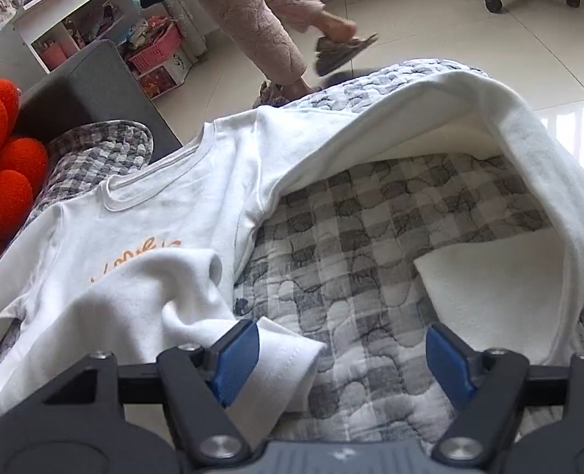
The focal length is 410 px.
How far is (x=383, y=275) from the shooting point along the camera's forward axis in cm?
21.8

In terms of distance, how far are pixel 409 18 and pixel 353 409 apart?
150.7 cm

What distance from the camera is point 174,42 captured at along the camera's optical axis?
5.848 ft

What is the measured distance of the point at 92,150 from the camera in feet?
2.10

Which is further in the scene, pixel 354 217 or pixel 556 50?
pixel 556 50

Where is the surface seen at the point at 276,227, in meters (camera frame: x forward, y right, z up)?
(0.280, -0.011, 0.007)

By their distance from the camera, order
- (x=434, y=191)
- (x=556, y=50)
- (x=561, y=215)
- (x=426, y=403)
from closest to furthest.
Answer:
1. (x=561, y=215)
2. (x=426, y=403)
3. (x=434, y=191)
4. (x=556, y=50)

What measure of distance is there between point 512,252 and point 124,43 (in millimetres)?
1994

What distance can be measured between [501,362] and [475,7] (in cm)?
154.2

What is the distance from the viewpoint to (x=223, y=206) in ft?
0.99

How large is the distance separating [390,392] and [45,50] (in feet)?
5.81

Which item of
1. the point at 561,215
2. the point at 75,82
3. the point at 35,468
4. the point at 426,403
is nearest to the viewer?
the point at 35,468

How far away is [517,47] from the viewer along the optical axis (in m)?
0.96

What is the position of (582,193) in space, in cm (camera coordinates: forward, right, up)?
(14.2, 12.3, 1.9)

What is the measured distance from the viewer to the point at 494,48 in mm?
998

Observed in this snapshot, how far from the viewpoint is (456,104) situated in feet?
0.65

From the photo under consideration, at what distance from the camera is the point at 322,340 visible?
0.687ft

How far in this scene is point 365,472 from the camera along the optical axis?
5.3 centimetres

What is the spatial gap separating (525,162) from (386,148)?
102 mm

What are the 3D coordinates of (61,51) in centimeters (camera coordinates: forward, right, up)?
(139.5, -99.6, 76.1)

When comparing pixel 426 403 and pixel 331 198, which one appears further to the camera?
pixel 331 198

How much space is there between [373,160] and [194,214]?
146 millimetres

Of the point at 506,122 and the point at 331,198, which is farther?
the point at 331,198
